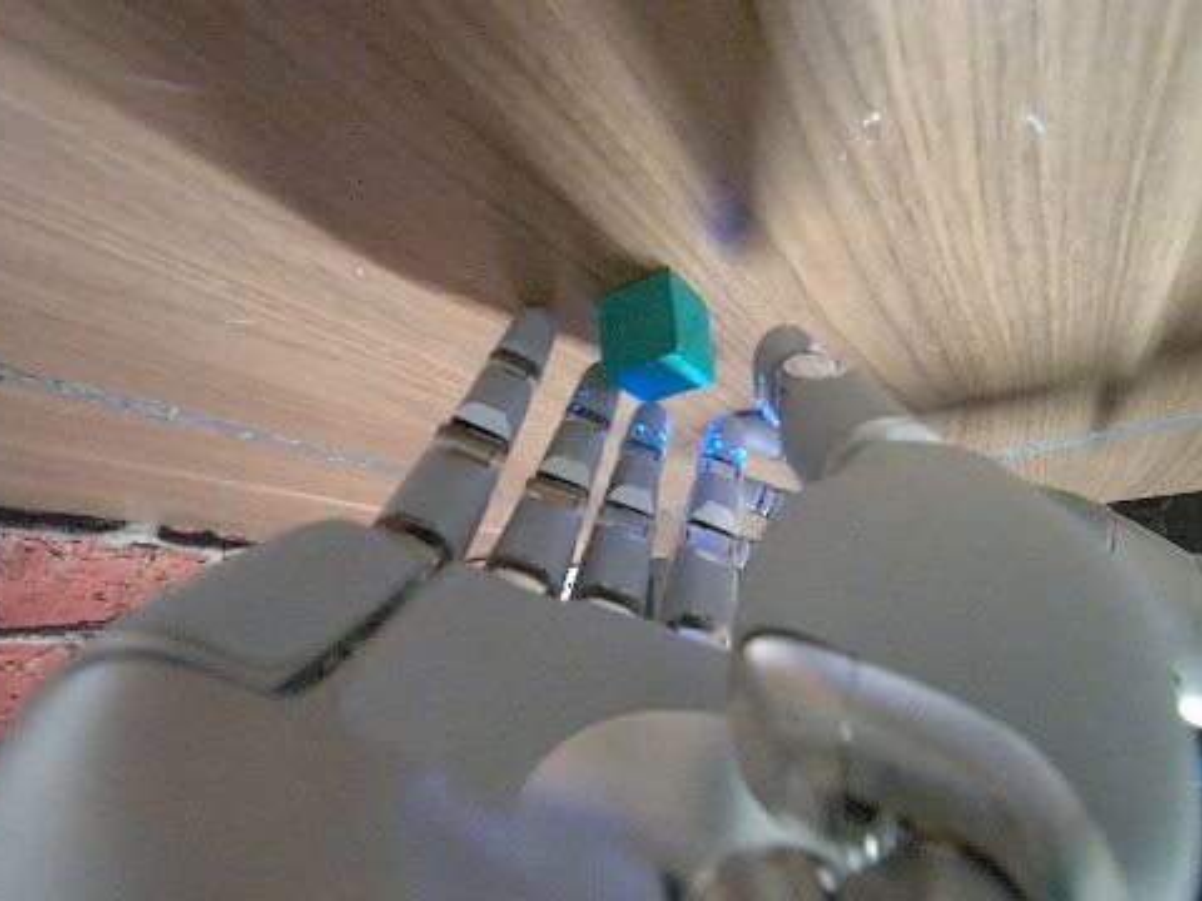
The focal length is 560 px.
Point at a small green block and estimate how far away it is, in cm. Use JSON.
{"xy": [654, 326], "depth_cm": 16.0}
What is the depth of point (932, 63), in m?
0.11
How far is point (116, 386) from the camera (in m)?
0.22
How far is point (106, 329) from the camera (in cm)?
18.1
